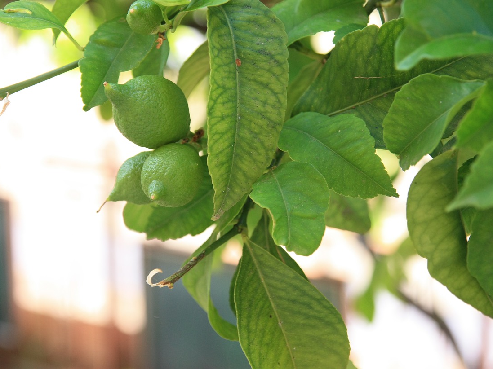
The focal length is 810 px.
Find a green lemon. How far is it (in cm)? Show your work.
Position in the image: (149, 110)
Edges: (104, 87), (188, 129)
Span in the image = √((188 − 104)² + (129 − 87)²) = 94 px
Actual span ≈ 5.1 cm
Depth = focal length × actual span ÷ span in the image = 810 × 5.1 ÷ 94 = 43.9 cm
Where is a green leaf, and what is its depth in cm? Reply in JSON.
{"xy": [243, 96], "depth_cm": 41.5}
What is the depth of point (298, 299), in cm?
45.1
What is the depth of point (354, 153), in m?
0.428
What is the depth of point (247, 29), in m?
0.417
